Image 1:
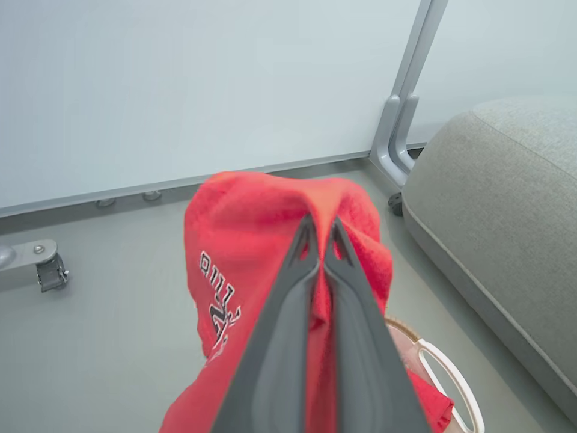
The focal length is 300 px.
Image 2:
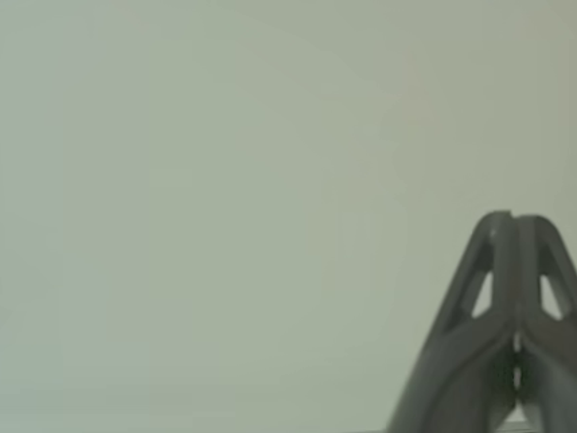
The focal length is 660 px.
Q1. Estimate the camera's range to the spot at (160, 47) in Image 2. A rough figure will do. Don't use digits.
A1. seven hundred fifteen millimetres

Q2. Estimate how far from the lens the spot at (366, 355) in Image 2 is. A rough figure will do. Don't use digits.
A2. nine hundred thirteen millimetres

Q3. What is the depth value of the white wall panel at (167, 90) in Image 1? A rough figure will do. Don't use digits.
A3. four hundred ninety-one millimetres

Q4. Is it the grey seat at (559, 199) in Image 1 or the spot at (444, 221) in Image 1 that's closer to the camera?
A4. the grey seat at (559, 199) in Image 1

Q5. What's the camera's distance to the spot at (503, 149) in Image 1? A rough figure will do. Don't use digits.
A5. four hundred two millimetres

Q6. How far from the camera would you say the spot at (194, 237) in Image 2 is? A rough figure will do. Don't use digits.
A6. eight hundred thirty-seven millimetres

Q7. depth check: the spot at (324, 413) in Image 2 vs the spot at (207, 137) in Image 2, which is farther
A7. the spot at (324, 413) in Image 2

